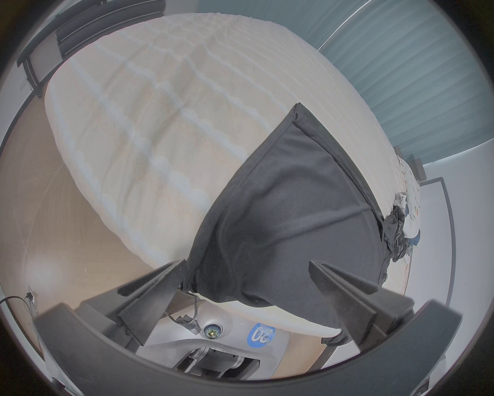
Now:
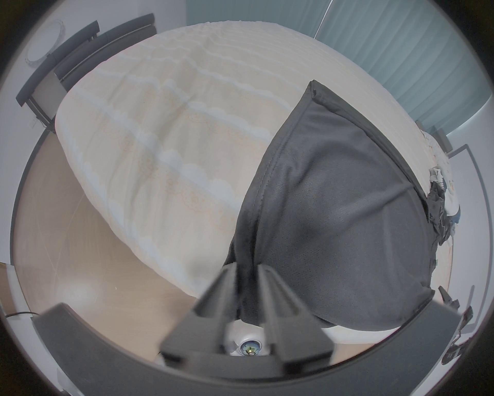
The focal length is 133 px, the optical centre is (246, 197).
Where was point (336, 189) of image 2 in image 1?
[292, 206]
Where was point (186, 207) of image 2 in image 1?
[172, 209]
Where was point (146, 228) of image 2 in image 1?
[137, 222]
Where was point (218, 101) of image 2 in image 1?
[208, 113]
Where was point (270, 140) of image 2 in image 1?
[245, 159]
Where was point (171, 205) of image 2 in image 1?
[160, 205]
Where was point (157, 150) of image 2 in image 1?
[150, 155]
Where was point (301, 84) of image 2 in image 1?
[287, 105]
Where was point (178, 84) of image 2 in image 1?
[174, 87]
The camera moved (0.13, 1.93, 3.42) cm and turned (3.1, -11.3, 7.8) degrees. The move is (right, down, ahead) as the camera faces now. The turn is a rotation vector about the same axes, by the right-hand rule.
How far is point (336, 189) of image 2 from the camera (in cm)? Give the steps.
Match in image 1: (292, 206)
Lens distortion: too large to triangulate
Depth by eye ≈ 12.4 cm
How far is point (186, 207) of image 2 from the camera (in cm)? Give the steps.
Match in image 1: (172, 209)
Lens distortion: too large to triangulate
Depth by eye ≈ 10.4 cm
